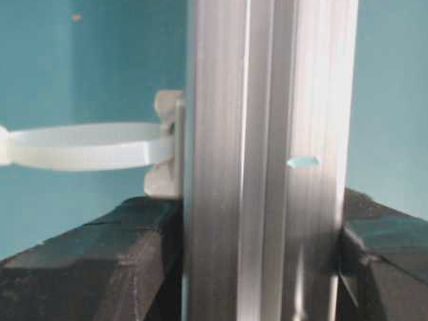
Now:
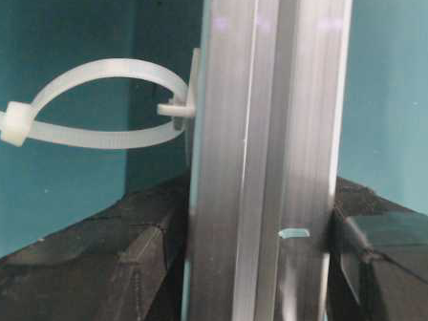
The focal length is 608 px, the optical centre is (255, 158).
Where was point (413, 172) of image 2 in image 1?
[355, 128]
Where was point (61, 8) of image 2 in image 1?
[132, 33]
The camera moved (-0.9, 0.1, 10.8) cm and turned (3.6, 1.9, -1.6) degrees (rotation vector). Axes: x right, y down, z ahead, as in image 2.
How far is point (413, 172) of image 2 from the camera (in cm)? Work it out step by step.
Same point in image 1: (355, 128)
Lens distortion: small
Corrected for the turn = (355, 128) rotated by (-3.6, -1.9, 1.6) degrees = (335, 169)
Parallax in x = 335 - 413 = -78 px
Pixels from centre = 335 - 255 = 80 px
Depth = (focal length · move right - pixels from centre · move ahead) / parallax = (608 · (-0.9) - 80 · 10.8) / (-78) = (-547.2 - 864) / (-78) = -1411.2 / (-78) = 18.1 cm
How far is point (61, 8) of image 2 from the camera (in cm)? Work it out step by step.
Same point in image 1: (132, 33)
Lens distortion: small
Corrected for the turn = (132, 33) rotated by (-3.6, -1.9, 1.6) degrees = (115, 68)
Parallax in y = 68 - 8 = 60 px
Pixels from centre = 68 - 158 = -90 px
Depth = (focal length · move down - pixels from centre · move ahead) / parallax = (608 · 0.1 - (-90) · 10.8) / 60 = (60.8 - (-972)) / 60 = 1032.8 / 60 = 17.2 cm
